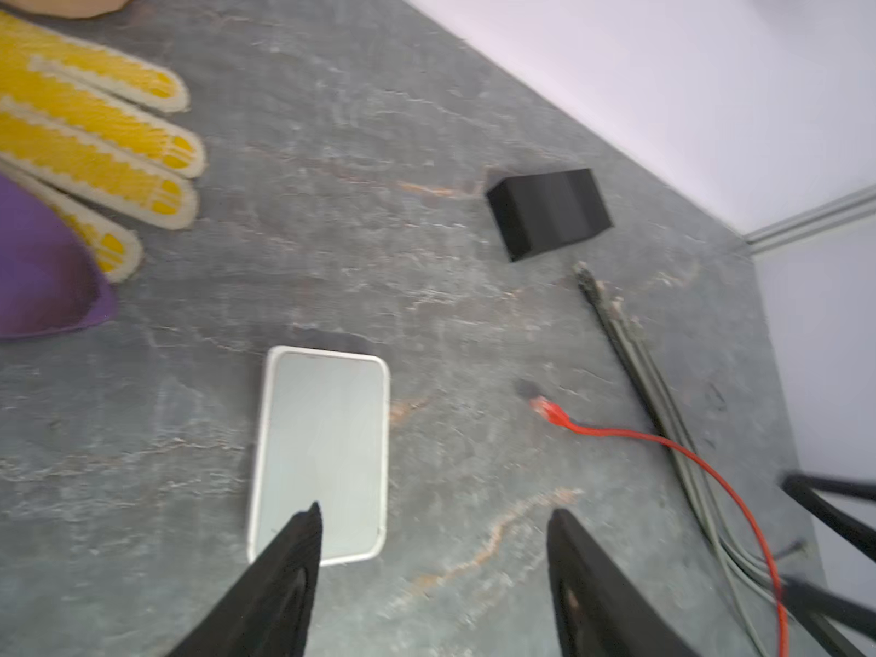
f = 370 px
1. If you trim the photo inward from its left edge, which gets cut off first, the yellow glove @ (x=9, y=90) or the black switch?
the yellow glove
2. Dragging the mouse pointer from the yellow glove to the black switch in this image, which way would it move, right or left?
right
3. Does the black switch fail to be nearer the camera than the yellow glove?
yes
